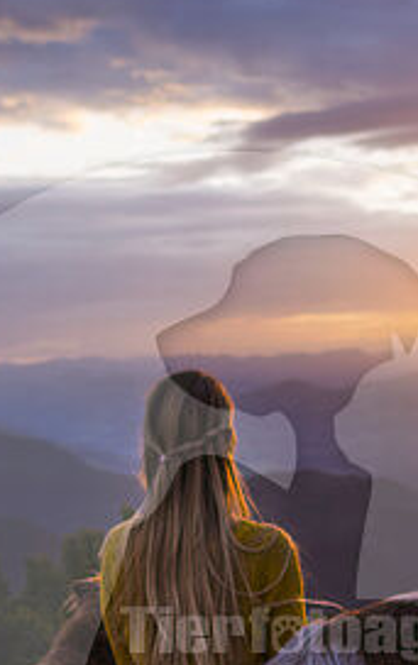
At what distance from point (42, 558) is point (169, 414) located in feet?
12.2

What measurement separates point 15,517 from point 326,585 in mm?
2240

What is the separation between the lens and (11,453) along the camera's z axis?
6.17 m

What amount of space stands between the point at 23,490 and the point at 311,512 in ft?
6.28

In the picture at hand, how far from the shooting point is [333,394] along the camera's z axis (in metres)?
5.88

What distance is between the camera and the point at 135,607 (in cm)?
386

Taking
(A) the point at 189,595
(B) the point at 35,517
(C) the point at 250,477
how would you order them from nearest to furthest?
1. (A) the point at 189,595
2. (C) the point at 250,477
3. (B) the point at 35,517

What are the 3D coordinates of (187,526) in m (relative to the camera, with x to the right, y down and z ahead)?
(-0.09, 0.73, 3.80)

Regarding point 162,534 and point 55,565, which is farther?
point 55,565

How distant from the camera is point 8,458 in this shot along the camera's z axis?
6177 mm

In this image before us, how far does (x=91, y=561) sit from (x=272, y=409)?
222 centimetres

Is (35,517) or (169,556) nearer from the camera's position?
(169,556)

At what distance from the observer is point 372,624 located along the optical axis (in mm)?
3920

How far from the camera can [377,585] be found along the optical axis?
18.5 feet

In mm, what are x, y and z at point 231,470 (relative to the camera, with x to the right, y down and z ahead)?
(83, 533, 3904)

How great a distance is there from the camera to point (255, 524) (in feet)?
12.9

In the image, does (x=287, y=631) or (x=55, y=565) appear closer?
(x=287, y=631)

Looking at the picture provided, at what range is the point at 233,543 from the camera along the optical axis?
3.82 meters

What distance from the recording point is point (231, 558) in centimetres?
379

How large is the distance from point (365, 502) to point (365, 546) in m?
0.26

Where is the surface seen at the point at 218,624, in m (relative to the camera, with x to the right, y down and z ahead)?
(0.03, 1.10, 3.76)

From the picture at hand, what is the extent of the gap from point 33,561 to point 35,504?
1.72 feet

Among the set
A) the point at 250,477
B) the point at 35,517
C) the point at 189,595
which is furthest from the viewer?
the point at 35,517
